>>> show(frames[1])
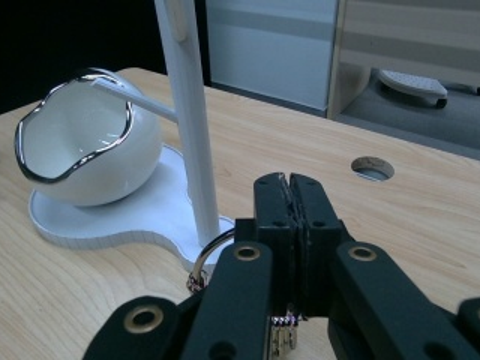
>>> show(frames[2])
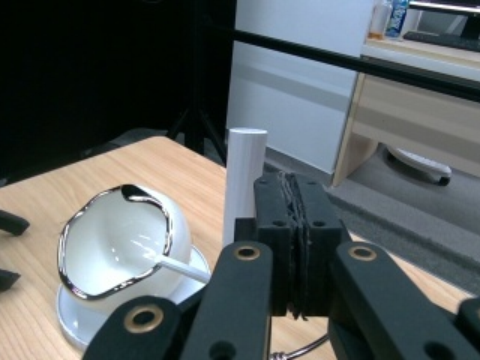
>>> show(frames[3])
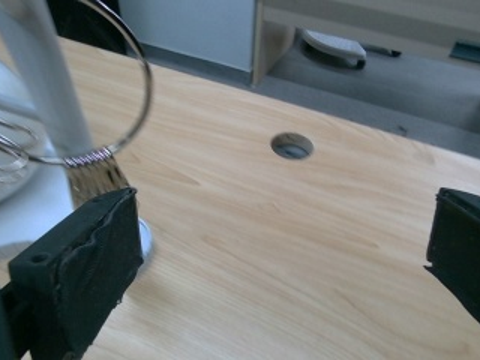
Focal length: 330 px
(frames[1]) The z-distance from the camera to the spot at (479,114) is 64.2 inches.
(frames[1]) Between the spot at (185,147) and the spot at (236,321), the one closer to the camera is the spot at (236,321).
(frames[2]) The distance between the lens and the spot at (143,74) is 65.6 inches.
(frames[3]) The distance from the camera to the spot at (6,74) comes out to 10.0 inches.
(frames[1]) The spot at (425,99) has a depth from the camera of 70.2 inches.
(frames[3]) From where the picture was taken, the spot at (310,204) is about 12.3 inches away.
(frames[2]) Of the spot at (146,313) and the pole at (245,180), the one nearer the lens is the spot at (146,313).
